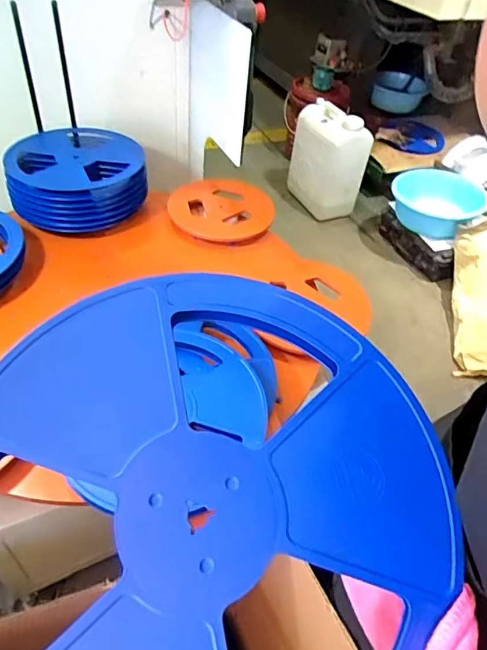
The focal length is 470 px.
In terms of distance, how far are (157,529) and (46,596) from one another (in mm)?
890

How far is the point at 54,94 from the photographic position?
46.42 inches

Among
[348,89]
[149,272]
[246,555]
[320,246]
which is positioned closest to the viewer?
[246,555]

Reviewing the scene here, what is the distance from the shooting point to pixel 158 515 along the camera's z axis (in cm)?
29.0

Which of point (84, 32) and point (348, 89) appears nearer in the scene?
point (84, 32)

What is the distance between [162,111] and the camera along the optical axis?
1.343 m

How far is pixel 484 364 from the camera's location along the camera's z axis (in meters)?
1.501

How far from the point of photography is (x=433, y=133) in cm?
221.3

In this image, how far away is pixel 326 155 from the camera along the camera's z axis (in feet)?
5.860

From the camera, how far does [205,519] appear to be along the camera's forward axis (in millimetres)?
293

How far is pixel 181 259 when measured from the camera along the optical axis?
1.094m

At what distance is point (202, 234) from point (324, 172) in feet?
3.027

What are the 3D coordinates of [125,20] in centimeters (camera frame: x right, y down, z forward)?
(-28.2, -72.8, 109.5)

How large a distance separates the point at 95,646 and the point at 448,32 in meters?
2.463

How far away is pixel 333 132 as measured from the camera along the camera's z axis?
1.838m

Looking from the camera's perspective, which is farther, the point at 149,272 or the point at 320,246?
the point at 320,246

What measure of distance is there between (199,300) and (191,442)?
102mm

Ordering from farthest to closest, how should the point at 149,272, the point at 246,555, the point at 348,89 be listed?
the point at 348,89
the point at 149,272
the point at 246,555

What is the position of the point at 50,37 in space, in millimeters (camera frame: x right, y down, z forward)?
(-457, -681, 1083)

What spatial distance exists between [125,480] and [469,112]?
2565mm

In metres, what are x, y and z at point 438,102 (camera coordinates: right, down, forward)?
(0.957, -1.092, 2.304)

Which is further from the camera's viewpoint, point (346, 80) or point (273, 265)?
point (346, 80)

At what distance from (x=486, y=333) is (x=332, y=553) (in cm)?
148.3
